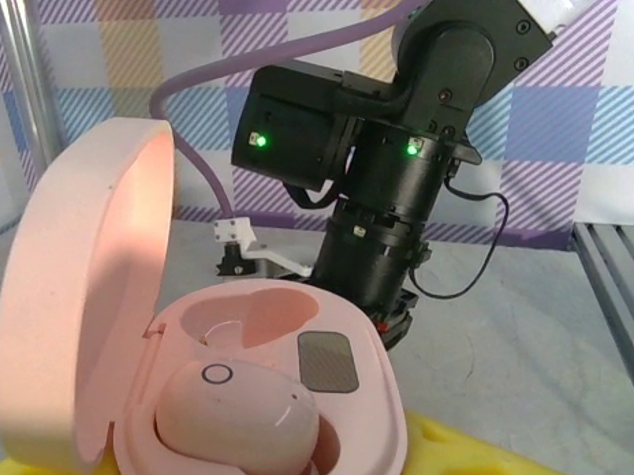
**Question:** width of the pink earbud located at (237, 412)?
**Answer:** 1.4 centimeters

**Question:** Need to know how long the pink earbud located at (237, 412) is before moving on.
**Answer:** 2.0 centimeters

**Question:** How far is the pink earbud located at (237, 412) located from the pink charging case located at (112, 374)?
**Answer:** 2.3 centimeters

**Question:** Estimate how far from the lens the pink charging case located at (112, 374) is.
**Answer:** 7.8 centimeters

